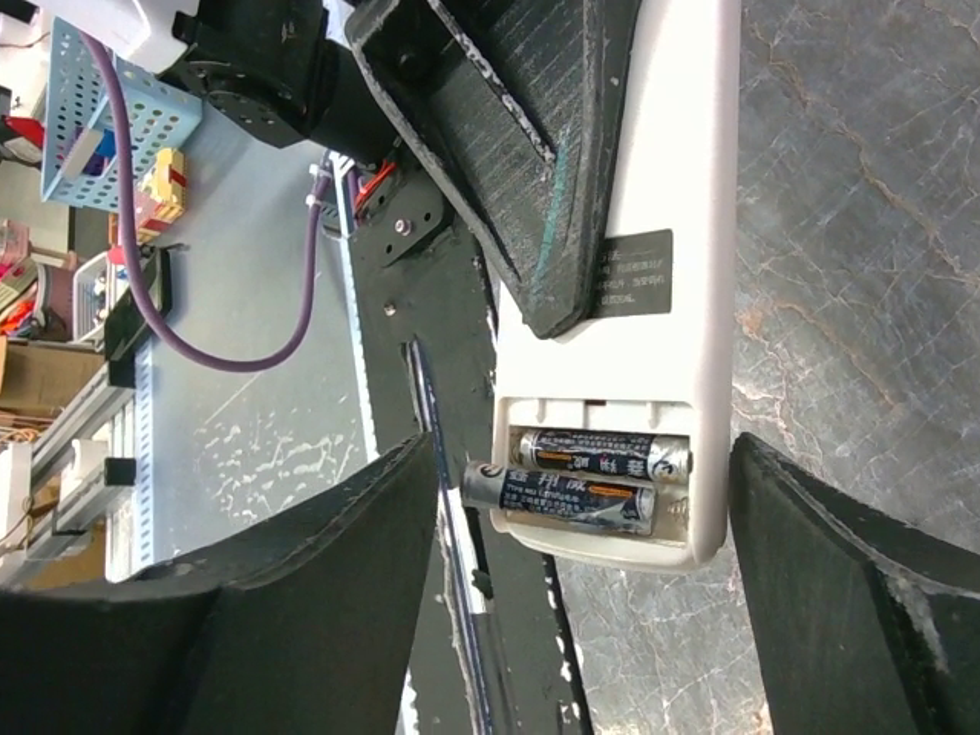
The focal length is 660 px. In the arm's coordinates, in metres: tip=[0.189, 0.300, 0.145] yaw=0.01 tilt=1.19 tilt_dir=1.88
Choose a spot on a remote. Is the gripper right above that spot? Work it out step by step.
Remote: pixel (639, 184)
Going straight down, the gripper lands at: (582, 444)
Offset right in the image ~ 0.025 m
Offset up in the image ~ 0.050 m
Image right, in the arm's axes = (cos(yaw), sin(yaw)) = (cos(0.01), sin(0.01)) = (1.000, 0.010)
Image up, in the arm's axes = (-sin(yaw), cos(yaw)) = (-0.010, 1.000)
Move = offset right * image right + offset up * image up = 0.025 * (1.000, 0.010) + 0.050 * (-0.010, 1.000) = (0.025, 0.050) m
Target = tip + move = (0.189, 0.300) + (0.025, 0.050) = (0.214, 0.350) m
Length of the move = sqrt(0.025**2 + 0.050**2) = 0.056 m
Lined up (within 0.02 m)? 0.056 >= 0.02, so no
